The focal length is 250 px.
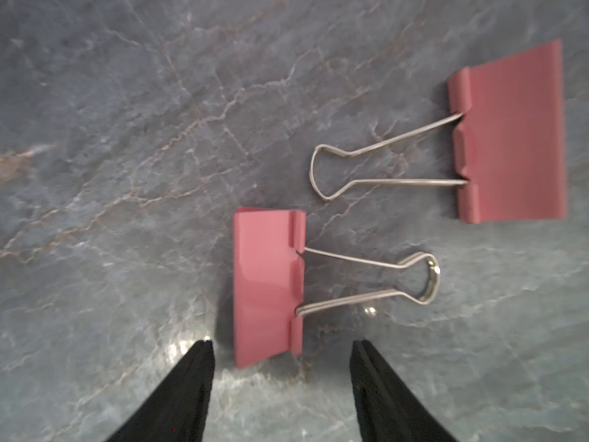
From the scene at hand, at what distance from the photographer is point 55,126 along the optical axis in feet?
0.297

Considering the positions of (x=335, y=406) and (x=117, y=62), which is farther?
(x=335, y=406)

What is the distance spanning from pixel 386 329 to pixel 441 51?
10.2 centimetres

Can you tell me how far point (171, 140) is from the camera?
0.093 meters

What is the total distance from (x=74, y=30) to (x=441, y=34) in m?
0.136

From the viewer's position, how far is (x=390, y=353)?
10.7 cm

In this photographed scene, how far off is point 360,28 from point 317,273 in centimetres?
8.7

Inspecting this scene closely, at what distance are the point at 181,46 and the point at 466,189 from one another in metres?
0.115

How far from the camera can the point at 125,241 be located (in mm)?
97

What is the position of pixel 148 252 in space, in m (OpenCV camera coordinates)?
(-0.060, 0.012, 0.098)

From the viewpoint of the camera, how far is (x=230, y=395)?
10.7 cm

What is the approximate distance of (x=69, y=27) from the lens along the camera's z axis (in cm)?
8.6

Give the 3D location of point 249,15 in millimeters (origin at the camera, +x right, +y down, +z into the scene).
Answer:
(-17, -70, 89)

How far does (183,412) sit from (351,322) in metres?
0.067

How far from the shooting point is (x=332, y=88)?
0.093 meters

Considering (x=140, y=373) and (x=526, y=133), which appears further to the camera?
(x=140, y=373)

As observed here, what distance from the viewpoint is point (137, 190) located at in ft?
0.311

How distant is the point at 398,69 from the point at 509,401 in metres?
0.135

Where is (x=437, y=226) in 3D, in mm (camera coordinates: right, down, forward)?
(55, 2, 101)

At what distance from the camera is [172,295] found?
10.1 cm
